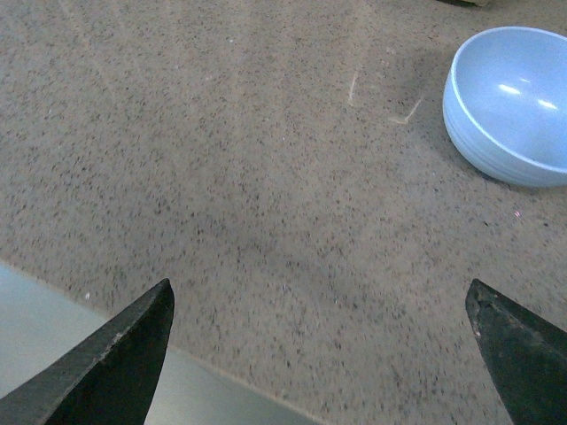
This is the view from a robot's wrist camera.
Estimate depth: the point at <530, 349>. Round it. The camera is 8cm from the point at <530, 349>.
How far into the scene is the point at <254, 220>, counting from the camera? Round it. That's 25cm.
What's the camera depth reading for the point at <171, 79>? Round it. Maybe 30cm.
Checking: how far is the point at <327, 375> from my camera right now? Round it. Roughly 21cm.
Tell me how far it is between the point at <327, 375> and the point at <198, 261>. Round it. About 11cm apart.
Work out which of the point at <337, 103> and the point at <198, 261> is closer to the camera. The point at <198, 261>, it seems.
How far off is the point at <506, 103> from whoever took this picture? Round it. That's 30cm.
